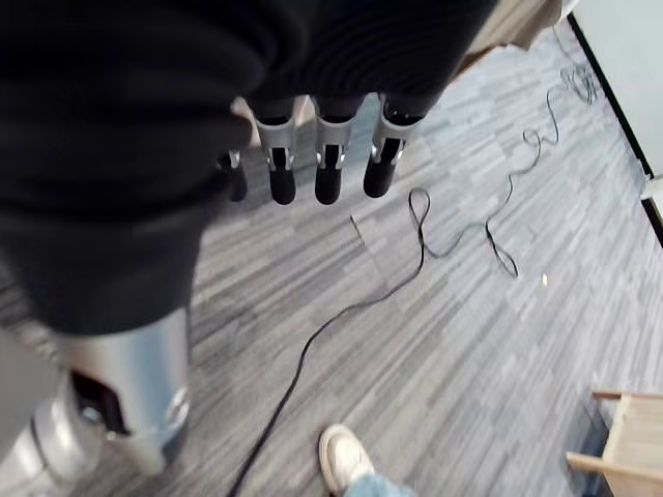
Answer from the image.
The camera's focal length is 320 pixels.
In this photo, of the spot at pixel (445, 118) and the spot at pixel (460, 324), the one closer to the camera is the spot at pixel (460, 324).
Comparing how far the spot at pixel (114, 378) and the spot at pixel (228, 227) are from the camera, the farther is the spot at pixel (228, 227).
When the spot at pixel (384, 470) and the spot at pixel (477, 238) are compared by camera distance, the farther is the spot at pixel (477, 238).
